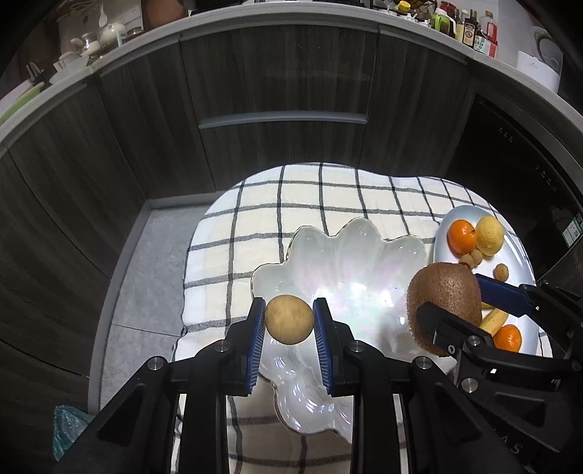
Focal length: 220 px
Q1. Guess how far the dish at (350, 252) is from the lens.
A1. 224 millimetres

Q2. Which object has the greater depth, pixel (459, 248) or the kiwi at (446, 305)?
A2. pixel (459, 248)

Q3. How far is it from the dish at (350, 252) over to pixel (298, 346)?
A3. 107 millimetres

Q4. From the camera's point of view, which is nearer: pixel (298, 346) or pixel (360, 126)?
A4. pixel (298, 346)

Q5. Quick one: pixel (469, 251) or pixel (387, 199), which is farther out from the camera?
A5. pixel (387, 199)

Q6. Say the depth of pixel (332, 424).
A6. 124 millimetres

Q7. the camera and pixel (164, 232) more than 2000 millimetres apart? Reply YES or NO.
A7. NO

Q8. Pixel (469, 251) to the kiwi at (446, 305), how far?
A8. 201 millimetres

